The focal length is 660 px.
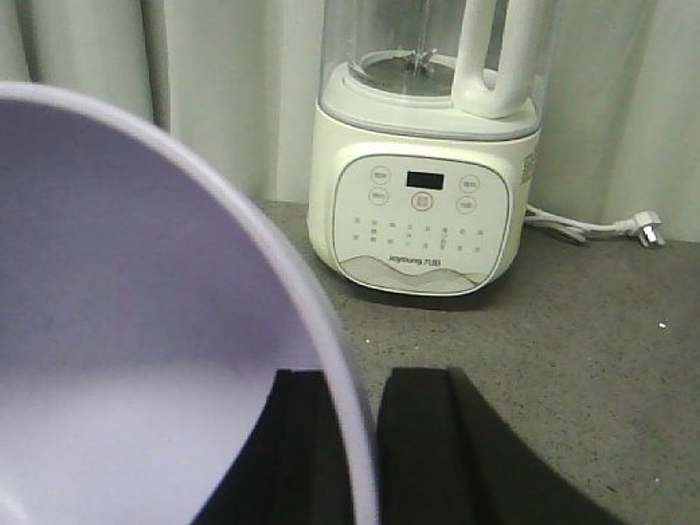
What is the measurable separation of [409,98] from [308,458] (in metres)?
0.50

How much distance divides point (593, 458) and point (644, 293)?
24.3 centimetres

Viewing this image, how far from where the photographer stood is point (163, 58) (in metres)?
0.71

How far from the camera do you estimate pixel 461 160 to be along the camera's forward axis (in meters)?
0.53

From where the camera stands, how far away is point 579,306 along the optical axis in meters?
0.63

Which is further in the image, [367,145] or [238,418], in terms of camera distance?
[367,145]

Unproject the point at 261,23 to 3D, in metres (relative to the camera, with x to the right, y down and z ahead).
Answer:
(-0.092, -0.249, 0.688)

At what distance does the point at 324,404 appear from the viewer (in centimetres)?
10.1

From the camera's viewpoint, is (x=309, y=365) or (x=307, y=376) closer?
(x=307, y=376)

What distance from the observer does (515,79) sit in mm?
523

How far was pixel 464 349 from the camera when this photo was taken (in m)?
0.56

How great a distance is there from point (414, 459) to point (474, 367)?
46.6cm

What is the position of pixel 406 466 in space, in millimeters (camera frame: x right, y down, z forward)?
(8, 27, 90)

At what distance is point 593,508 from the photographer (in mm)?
76

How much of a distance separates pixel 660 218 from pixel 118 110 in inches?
29.10

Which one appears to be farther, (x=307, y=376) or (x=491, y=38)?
(x=491, y=38)

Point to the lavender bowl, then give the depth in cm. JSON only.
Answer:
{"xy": [88, 371], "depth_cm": 16.3}

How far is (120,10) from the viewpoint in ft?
2.23
